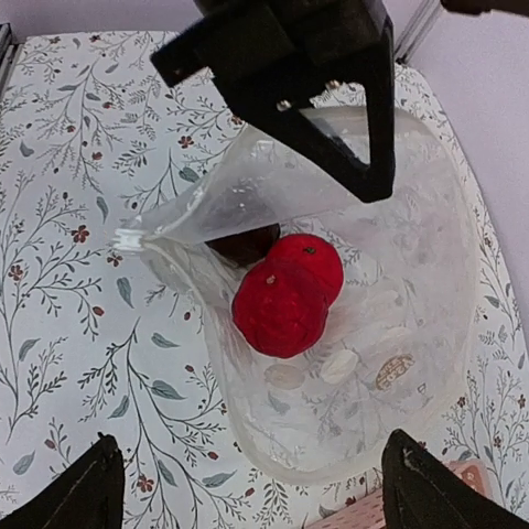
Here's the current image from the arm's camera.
The gripper needs to line up with the bag at (379, 331); what side-to-side move does that take? Report lengths in cm. Reply in plain English. 13.7 cm to the right or so.
What is the forward (approach-axis) distance from the jaw tips to the bag at (379, 331)? Report lengths in cm. Reply in plain English. Roughly 24.2 cm.
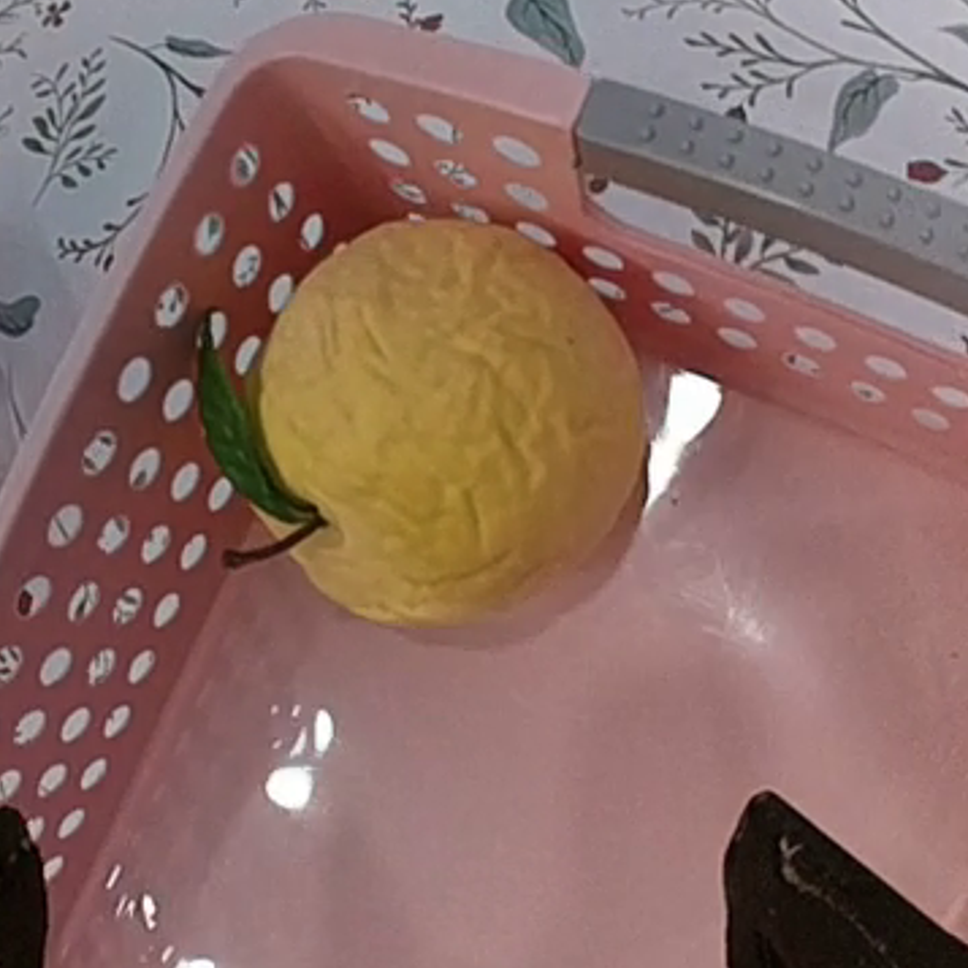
The gripper needs to line up with the pink basket at (153, 527); what side-to-side move does that take? Report lengths in cm. Reply in plain English. 4.6 cm to the left or so.
What is the forward (approach-axis) distance from the jaw tips to the pink basket at (153, 527)? Report lengths in cm. Reply in plain English. Roughly 9.4 cm.
